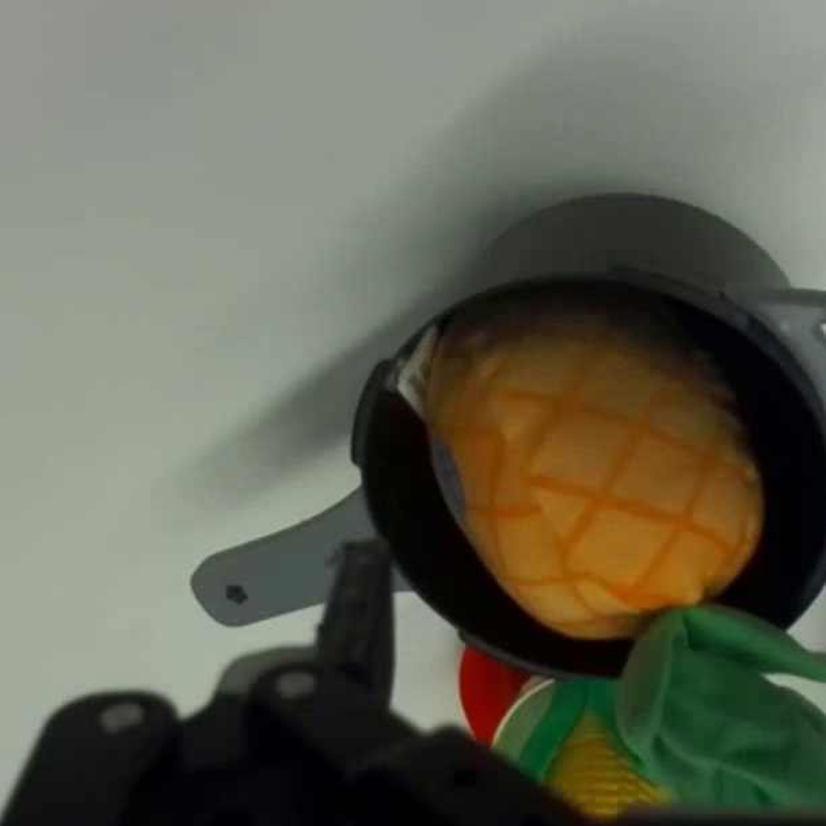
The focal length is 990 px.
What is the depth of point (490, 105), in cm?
28.5
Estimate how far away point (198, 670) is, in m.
0.384
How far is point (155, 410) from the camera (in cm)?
34.3
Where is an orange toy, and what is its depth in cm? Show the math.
Position in the image: (596, 467)
Edge pixels: (450, 504), (735, 411)
Apparent size = sqrt((735 - 450)**2 + (504 - 411)**2) = 300 px
Real size ~ 7.4 cm
Distance from the camera = focal length * real size / apparent size = 990 * 7.4 / 300 = 24.4 cm
